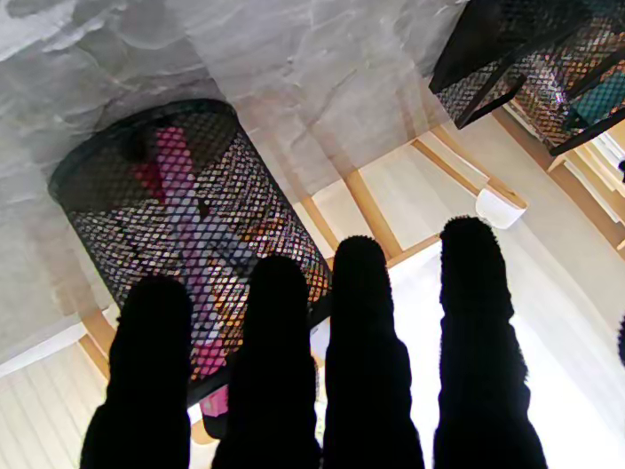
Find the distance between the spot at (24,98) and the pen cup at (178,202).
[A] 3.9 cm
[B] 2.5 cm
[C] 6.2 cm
C
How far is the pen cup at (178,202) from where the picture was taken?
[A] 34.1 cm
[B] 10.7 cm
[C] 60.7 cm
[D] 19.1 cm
D
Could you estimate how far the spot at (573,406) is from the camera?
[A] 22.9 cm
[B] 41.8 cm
B
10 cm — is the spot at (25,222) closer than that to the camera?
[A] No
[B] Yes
A
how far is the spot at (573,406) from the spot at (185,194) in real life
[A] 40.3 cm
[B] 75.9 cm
A
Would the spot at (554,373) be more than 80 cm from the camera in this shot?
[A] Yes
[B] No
B
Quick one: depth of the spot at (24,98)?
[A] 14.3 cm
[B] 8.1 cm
A
